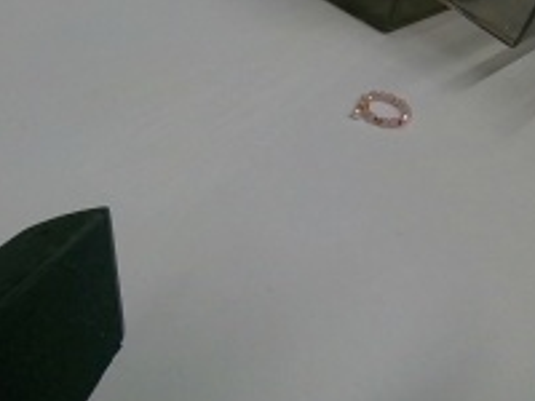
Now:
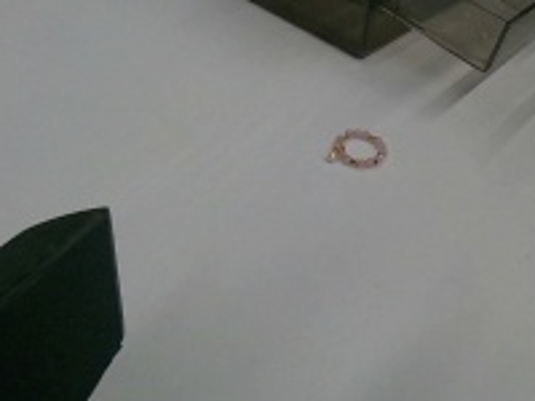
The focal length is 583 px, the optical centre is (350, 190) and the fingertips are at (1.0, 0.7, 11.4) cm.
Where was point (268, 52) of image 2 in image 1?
[292, 18]
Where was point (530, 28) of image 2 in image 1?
out of view
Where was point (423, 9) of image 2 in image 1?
out of view
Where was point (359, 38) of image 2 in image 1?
[386, 13]
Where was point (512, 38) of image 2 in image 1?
out of view
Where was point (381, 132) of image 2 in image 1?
[406, 96]
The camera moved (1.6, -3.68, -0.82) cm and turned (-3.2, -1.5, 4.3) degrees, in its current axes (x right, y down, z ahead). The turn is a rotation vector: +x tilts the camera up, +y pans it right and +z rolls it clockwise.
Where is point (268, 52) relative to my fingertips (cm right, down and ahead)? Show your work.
Same point in image 1: (292, 18)
Lens distortion: small
Without the rotation = (292, 18) rotated by (3.2, 1.5, -4.3) degrees = (292, -13)
Disparity in y = -13 - 52 = -65 px
Pixels from centre = -13 - 190 = -203 px
Depth = (focal length · move down - pixels from centre · move ahead) / disparity = (583 · (-3.68) - (-203) · (-0.82)) / (-65) = (-2145.44 - 166.46) / (-65) = -2311.9 / (-65) = 35.6 cm
Right of the camera = (x - centre x) · depth / focal length = (268 - 350) · 35.6 / 583 = -5.0 cm
Down from the camera = (y - centre y) · depth / focal length = (52 - 190) · 35.6 / 583 = -8.4 cm
From the fingertips = (right, down, depth) - fingertips = (-5.0, -8.4, 35.6) - (1.0, 0.7, 11.4) = (-6.0, -9.1, 24.2) cm
Is that point where the fingertips would close? no
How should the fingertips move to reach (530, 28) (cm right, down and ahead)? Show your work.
Same point in image 1: out of view, so can't triangulate
Depth ≈ 33.2 cm
Right of the camera = (x - centre x) · depth / focal length = (530 - 350) · 33.2 / 583 = 10.3 cm
Down from the camera = (y - centre y) · depth / focal length = (28 - 190) · 33.2 / 583 = -9.2 cm
From the fingertips = (right, down, depth) - fingertips = (10.3, -9.2, 33.2) - (1.0, 0.7, 11.4) = (9.3, -9.9, 21.8) cm
Is that point where the fingertips would close? no
